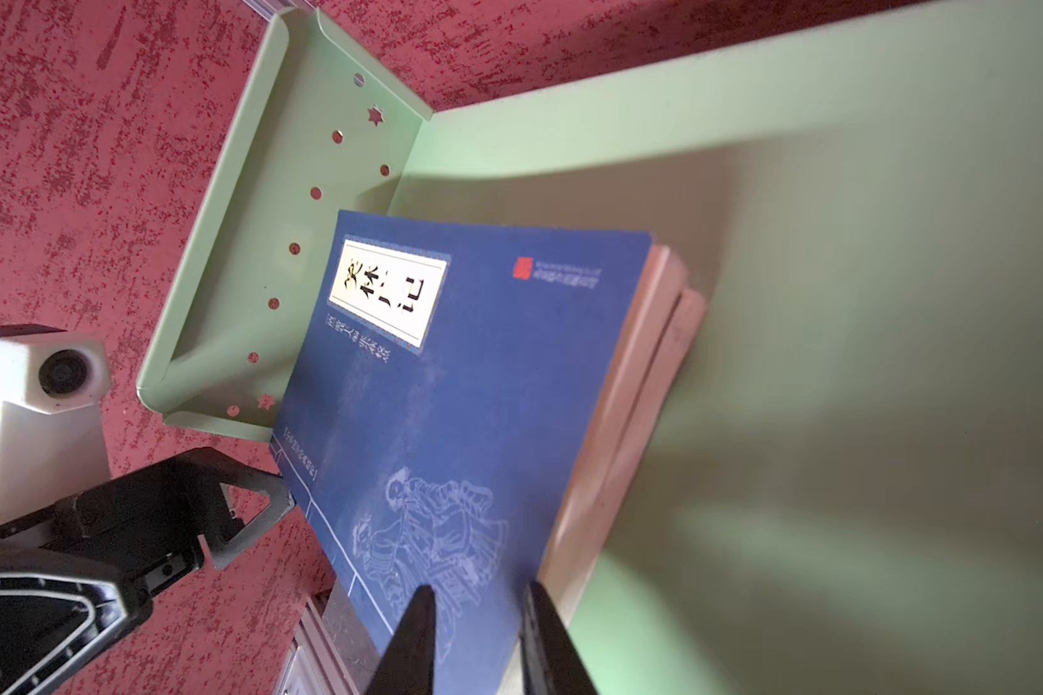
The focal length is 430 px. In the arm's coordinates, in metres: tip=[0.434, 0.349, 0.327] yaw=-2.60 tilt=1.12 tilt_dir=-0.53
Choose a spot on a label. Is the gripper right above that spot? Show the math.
Label: pixel (388, 282)
Spot straight below the gripper: (493, 613)
Offset right in the picture ≈ -0.053 m
Offset up in the picture ≈ 0.112 m
Picture right, in the arm's axes = (cos(yaw), sin(yaw)) = (cos(-2.60), sin(-2.60)) = (-0.857, -0.516)
Picture up, in the arm's axes = (-sin(yaw), cos(yaw)) = (0.516, -0.857)
Move = offset right × picture right + offset up × picture up = -0.053 × (-0.857, -0.516) + 0.112 × (0.516, -0.857) = (0.103, -0.069) m
Target = tip + move = (0.434, 0.349) + (0.103, -0.069) = (0.537, 0.280) m
Distance to move = √(0.103² + (-0.069)²) = 0.124 m
Lined up (within 0.02 m)? 0.124 ≥ 0.02, so no
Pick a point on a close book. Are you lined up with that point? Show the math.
Close book: pixel (493, 349)
Spot straight below the gripper: (493, 613)
Offset right in the picture ≈ 0.006 m
Offset up in the picture ≈ 0.062 m
Picture right, in the arm's axes = (cos(yaw), sin(yaw)) = (cos(-2.60), sin(-2.60)) = (-0.857, -0.516)
Picture up, in the arm's axes = (-sin(yaw), cos(yaw)) = (0.516, -0.857)
Move = offset right × picture right + offset up × picture up = 0.006 × (-0.857, -0.516) + 0.062 × (0.516, -0.857) = (0.027, -0.056) m
Target = tip + move = (0.434, 0.349) + (0.027, -0.056) = (0.461, 0.293) m
Distance to move = √(0.027² + (-0.056)²) = 0.062 m
Lined up (within 0.02 m)? 0.062 ≥ 0.02, so no
